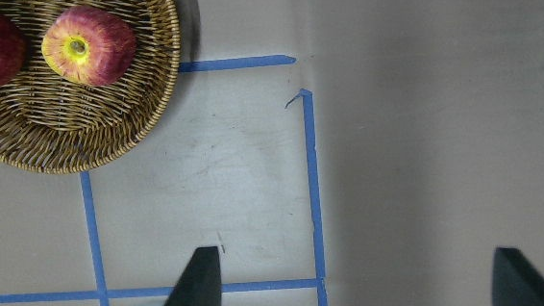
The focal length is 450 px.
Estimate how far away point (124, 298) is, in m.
0.49
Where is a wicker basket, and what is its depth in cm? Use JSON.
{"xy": [58, 128], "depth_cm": 45.3}
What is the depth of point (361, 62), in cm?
44.0
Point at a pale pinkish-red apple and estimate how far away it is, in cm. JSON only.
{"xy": [89, 44], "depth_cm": 37.4}
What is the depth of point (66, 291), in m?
0.49
